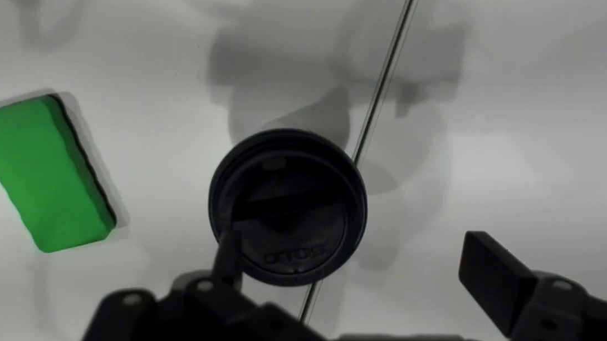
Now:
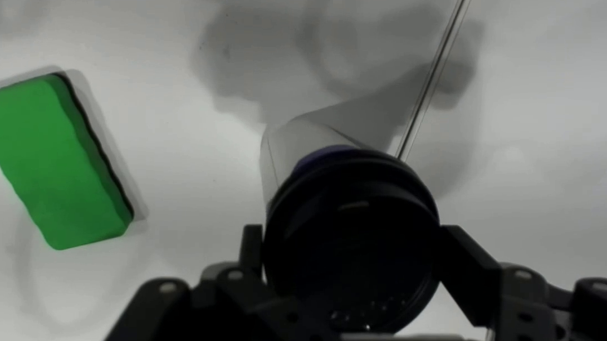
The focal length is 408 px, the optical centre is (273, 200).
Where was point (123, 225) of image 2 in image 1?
[106, 229]
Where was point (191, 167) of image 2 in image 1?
[169, 178]
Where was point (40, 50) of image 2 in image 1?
[37, 75]
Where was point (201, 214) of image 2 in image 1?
[178, 221]
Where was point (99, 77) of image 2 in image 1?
[88, 99]
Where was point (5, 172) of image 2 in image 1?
[2, 181]
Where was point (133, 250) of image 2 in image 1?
[116, 254]
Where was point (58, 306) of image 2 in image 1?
[45, 308]
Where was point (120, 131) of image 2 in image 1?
[106, 145]
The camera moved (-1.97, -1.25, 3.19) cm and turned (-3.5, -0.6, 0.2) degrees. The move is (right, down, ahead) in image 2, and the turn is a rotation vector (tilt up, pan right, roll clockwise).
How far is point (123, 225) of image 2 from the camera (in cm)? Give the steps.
Same point in image 1: (106, 229)
Lens distortion: small
With the camera's turn undone = (106, 229) rotated by (3.5, 0.6, -0.2) degrees = (111, 205)
Disparity in y = 205 − 225 = -20 px
Pixels from centre = 205 − 200 = 5 px
Depth = (focal length × move down − pixels from centre × move ahead) / disparity = (408 × (-1.25) − 5 × 3.19) / (-20) = (-510 − 15.95) / (-20) = -525.95 / (-20) = 26.3 cm
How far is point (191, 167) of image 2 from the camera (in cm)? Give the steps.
Same point in image 1: (169, 178)
Lens distortion: small
With the camera's turn undone = (169, 178) rotated by (3.5, 0.6, -0.2) degrees = (173, 153)
Disparity in x = 173 − 191 = -18 px
Pixels from centre = 173 − 273 = -100 px
Depth = (focal length × move right − pixels from centre × move ahead) / disparity = (408 × (-1.97) − (-100) × 3.19) / (-18) = (-803.76 − (-319)) / (-18) = -484.76 / (-18) = 26.9 cm
